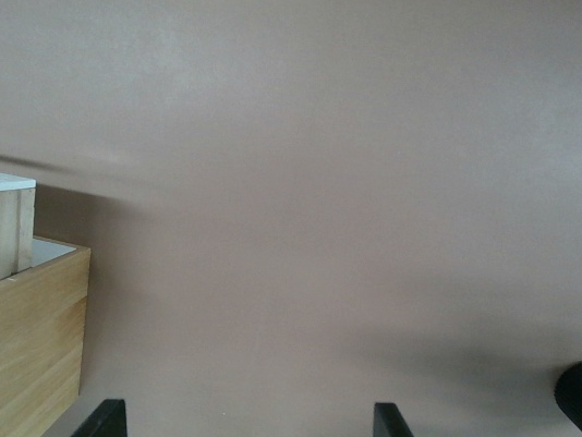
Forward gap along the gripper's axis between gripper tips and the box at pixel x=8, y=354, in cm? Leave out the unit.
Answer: 30.3
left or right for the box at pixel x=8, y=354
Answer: left
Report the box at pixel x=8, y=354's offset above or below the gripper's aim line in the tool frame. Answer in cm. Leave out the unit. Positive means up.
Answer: -8.5
